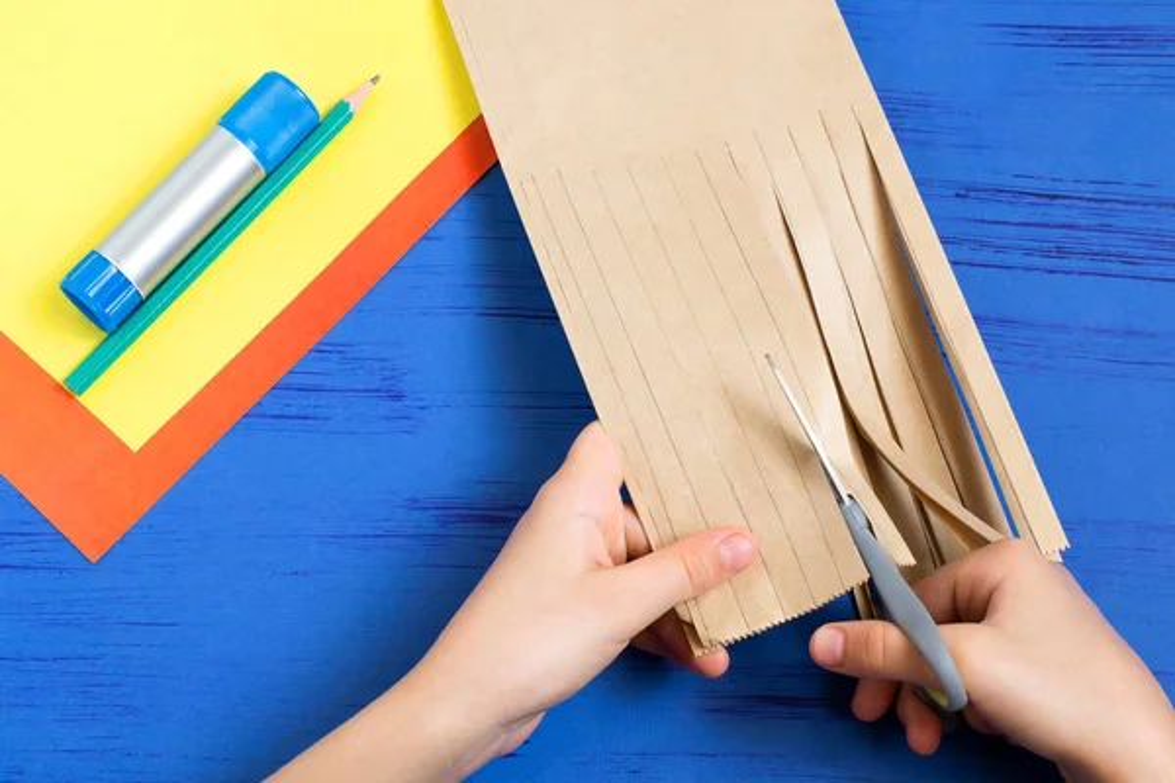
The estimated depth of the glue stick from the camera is 62.6 centimeters.
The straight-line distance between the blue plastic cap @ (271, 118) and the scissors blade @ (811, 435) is 25.0 centimeters.
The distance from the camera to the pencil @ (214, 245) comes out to 63.8 centimeters.
